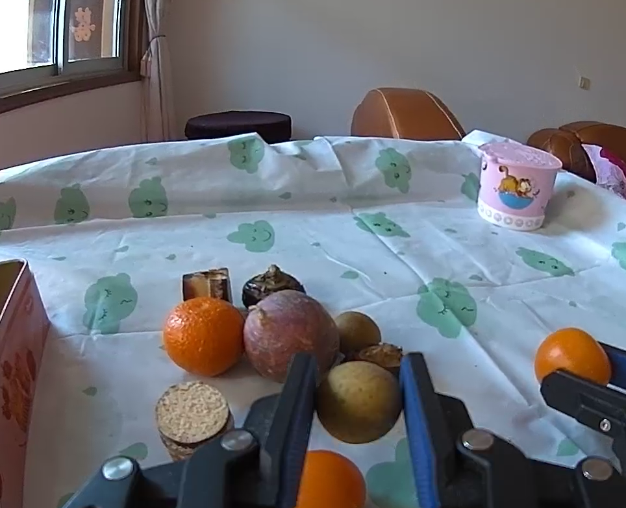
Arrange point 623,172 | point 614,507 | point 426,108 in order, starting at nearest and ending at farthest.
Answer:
point 614,507 < point 426,108 < point 623,172

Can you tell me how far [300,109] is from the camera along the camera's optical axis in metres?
2.430

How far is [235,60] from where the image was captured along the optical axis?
2.286 metres

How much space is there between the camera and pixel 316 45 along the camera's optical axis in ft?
7.359

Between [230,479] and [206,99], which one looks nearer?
[230,479]

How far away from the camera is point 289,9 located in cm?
214.1

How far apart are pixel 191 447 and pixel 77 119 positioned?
1893mm

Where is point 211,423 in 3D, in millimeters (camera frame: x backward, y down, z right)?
(-145, 67, -42)

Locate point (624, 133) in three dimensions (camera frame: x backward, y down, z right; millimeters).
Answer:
(-2051, -880, 2143)

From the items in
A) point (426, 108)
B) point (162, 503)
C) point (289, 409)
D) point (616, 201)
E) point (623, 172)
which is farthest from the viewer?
point (623, 172)

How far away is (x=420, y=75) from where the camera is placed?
229.2 cm

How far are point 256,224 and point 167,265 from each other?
10.7cm

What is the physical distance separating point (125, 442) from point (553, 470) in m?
0.176

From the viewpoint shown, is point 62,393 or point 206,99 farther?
point 206,99

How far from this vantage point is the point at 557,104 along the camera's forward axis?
7.427 feet

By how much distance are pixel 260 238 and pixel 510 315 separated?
22.5 centimetres

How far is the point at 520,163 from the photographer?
1.236 ft

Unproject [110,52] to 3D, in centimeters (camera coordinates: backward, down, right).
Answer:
(-184.5, -114.3, -118.8)

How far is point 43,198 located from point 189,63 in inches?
90.29

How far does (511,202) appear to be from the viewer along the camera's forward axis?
0.399 meters

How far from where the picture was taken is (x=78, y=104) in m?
1.527

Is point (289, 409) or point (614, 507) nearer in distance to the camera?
point (614, 507)

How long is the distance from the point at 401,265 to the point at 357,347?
12.4cm
